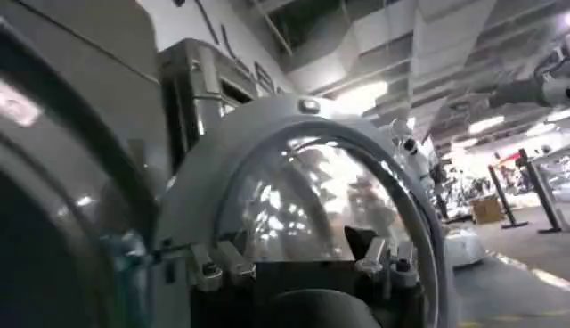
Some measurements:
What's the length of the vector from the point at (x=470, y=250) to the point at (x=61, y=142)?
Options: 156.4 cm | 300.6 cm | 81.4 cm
300.6 cm
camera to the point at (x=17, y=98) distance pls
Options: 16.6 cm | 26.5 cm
26.5 cm
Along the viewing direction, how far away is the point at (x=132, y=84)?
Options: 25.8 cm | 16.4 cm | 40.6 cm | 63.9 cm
40.6 cm
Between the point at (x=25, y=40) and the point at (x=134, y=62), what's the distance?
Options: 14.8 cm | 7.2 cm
14.8 cm
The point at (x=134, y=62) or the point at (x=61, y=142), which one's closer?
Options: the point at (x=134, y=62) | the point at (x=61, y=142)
the point at (x=61, y=142)
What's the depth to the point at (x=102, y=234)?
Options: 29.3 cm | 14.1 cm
29.3 cm
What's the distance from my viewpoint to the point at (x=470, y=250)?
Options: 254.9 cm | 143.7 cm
254.9 cm
